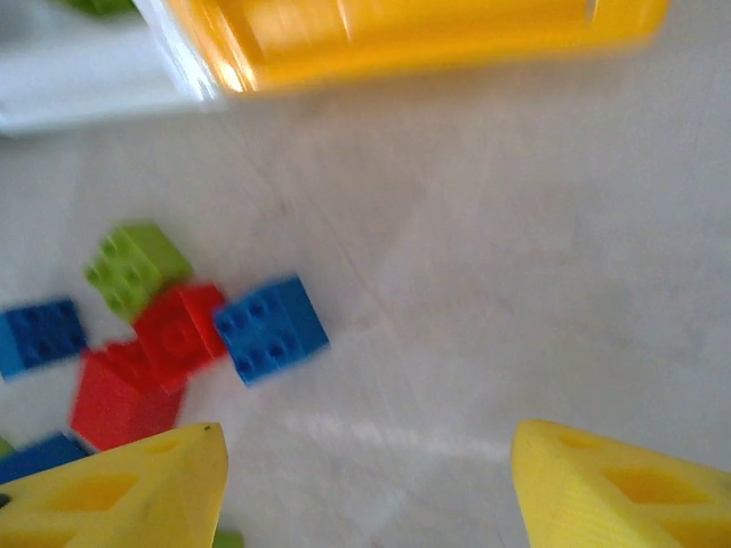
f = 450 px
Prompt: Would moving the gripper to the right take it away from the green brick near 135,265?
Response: yes

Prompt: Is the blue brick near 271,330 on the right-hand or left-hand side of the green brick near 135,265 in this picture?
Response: right

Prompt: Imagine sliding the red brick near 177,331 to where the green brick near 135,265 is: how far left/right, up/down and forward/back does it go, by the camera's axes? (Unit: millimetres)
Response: 20mm left / 26mm up / 7mm forward

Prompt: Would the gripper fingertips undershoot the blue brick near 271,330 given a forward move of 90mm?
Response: no

